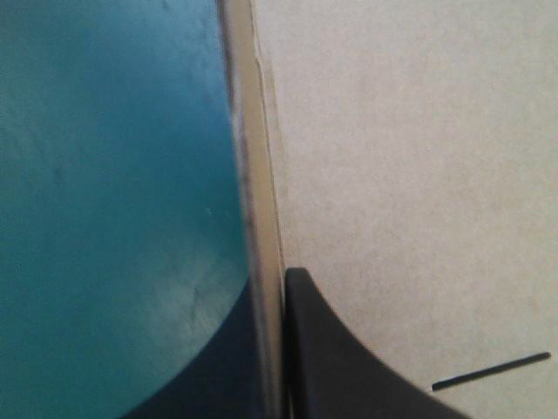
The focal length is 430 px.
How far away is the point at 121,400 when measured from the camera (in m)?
0.224

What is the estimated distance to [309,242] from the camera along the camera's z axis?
21.6 cm

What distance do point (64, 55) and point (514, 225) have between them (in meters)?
0.231

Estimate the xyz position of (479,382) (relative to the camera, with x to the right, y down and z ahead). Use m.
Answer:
(0.101, 0.097, 0.216)

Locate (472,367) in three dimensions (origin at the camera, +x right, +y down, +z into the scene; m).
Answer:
(0.097, 0.089, 0.216)

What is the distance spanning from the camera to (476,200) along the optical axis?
0.682 ft

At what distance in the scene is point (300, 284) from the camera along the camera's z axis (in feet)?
0.344

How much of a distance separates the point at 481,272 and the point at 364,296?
2.26 inches

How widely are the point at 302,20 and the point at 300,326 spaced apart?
160mm

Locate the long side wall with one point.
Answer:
[261,175]

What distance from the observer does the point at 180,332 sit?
0.722 feet

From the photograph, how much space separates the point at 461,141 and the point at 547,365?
0.392 ft

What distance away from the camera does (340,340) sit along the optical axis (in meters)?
0.081

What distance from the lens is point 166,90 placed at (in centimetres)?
21.0

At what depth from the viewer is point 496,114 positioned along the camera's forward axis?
0.205 metres
